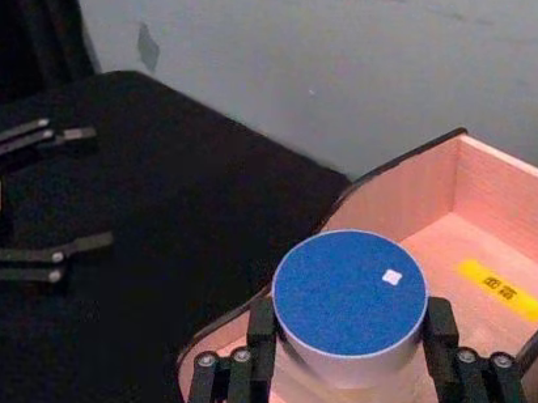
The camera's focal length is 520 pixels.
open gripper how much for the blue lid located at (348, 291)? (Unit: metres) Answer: 0.046 metres
